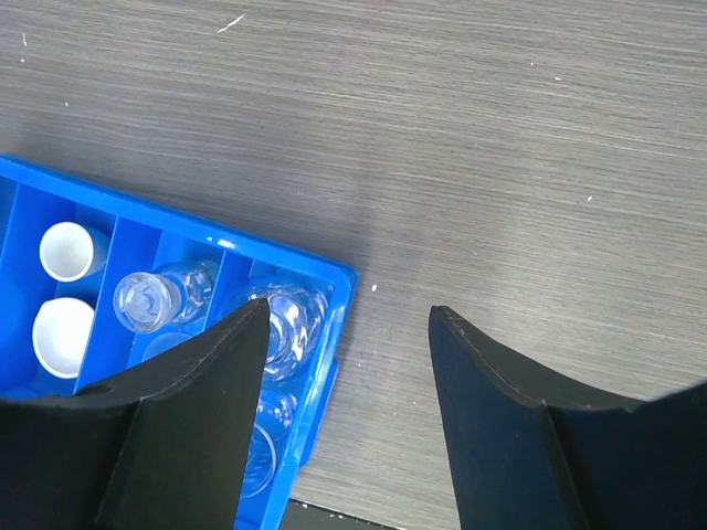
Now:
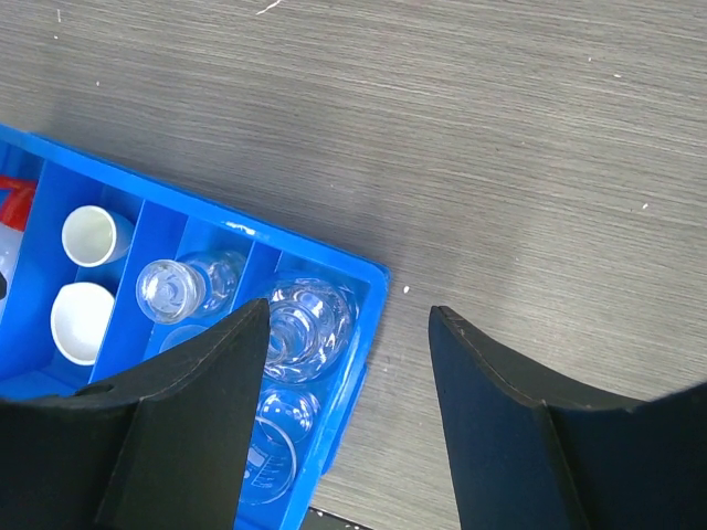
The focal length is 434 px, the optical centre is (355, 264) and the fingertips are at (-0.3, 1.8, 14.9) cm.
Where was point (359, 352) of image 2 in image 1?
[328, 349]
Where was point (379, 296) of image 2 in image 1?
[344, 296]
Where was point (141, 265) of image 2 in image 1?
[118, 278]
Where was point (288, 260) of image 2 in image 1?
[261, 266]
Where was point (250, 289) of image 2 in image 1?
[224, 296]
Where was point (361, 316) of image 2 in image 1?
[330, 315]
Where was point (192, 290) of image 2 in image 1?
[168, 300]
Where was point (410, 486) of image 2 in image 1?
[388, 473]
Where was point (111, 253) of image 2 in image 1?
[88, 267]
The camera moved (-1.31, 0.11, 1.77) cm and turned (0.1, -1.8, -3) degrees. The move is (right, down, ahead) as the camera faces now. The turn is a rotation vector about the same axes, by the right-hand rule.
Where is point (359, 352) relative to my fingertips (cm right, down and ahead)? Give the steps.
In image 1: (328, 349)
Lens distortion: small
With the camera's turn undone = (328, 349) rotated by (-0.1, 1.8, 3) degrees = (337, 348)
Disparity in x = 337 - 359 = -22 px
Pixels from centre = 337 - 355 = -18 px
Depth = (focal length * move right - pixels from centre * move ahead) / disparity = (434 * (-1.31) - (-18) * 1.77) / (-22) = (-568.54 - (-31.86)) / (-22) = -536.68 / (-22) = 24.4 cm
Right of the camera = (x - centre x) * depth / focal length = (359 - 355) * 24.4 / 434 = 0.2 cm
Down from the camera = (y - centre y) * depth / focal length = (352 - 264) * 24.4 / 434 = 4.9 cm
Offset = (right, down, depth) - fingertips = (0.2, 4.9, 24.4) - (-0.3, 1.8, 14.9) = (0.5, 3.1, 9.5) cm
Is that point where the fingertips would close? no
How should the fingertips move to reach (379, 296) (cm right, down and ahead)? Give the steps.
In image 1: (344, 296)
Lens distortion: small
With the camera's turn undone = (344, 296) rotated by (-0.1, 1.8, 3) degrees = (356, 296)
Disparity in x = 356 - 379 = -23 px
Pixels from centre = 356 - 355 = 1 px
Depth = (focal length * move right - pixels from centre * move ahead) / disparity = (434 * (-1.31) - 1 * 1.77) / (-23) = (-568.54 - 1.77) / (-23) = -570.31 / (-23) = 24.8 cm
Right of the camera = (x - centre x) * depth / focal length = (379 - 355) * 24.8 / 434 = 1.4 cm
Down from the camera = (y - centre y) * depth / focal length = (296 - 264) * 24.8 / 434 = 1.8 cm
Offset = (right, down, depth) - fingertips = (1.4, 1.8, 24.8) - (-0.3, 1.8, 14.9) = (1.7, 0.0, 9.9) cm
Is that point where the fingertips would close? no
